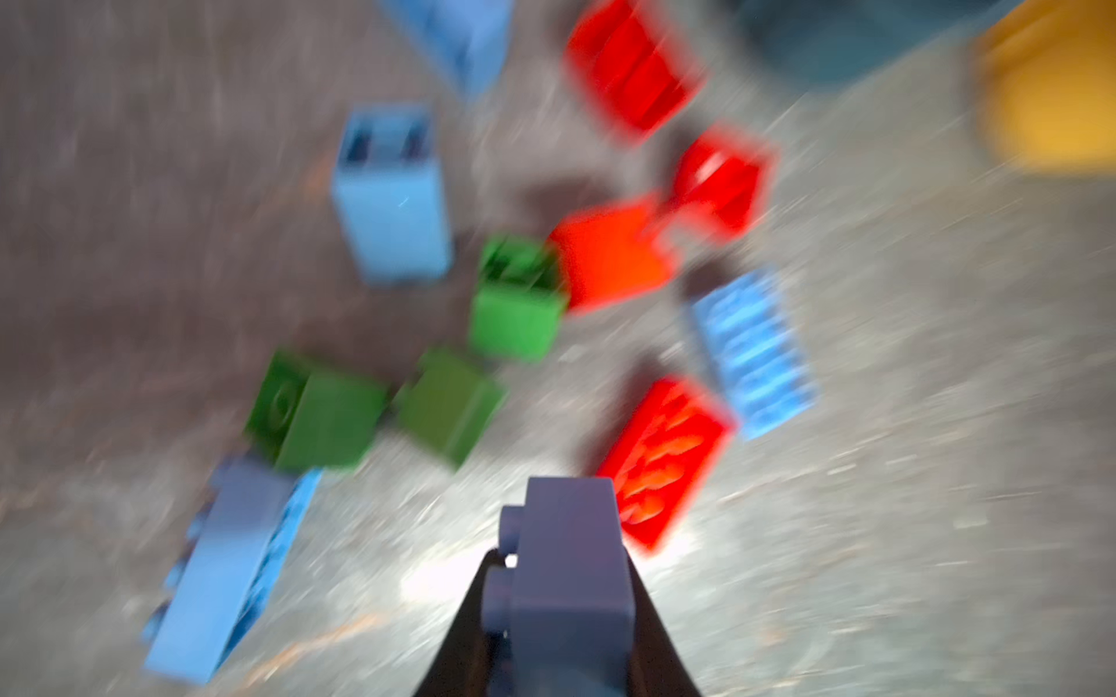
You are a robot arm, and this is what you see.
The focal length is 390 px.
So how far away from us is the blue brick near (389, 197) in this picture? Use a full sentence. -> The camera sees the blue brick near (389, 197) at a depth of 12.8 centimeters.
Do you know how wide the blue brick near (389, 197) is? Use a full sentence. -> Edge to edge, the blue brick near (389, 197) spans 3.4 centimeters.
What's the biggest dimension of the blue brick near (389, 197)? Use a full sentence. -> At its longest, the blue brick near (389, 197) measures roughly 6.3 centimeters.
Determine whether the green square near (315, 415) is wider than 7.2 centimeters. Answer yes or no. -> no
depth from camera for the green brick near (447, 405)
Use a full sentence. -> The distance between the lens and the green brick near (447, 405) is 14.0 centimeters.
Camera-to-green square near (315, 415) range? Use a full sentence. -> From where the picture was taken, the green square near (315, 415) is about 13.0 centimeters away.
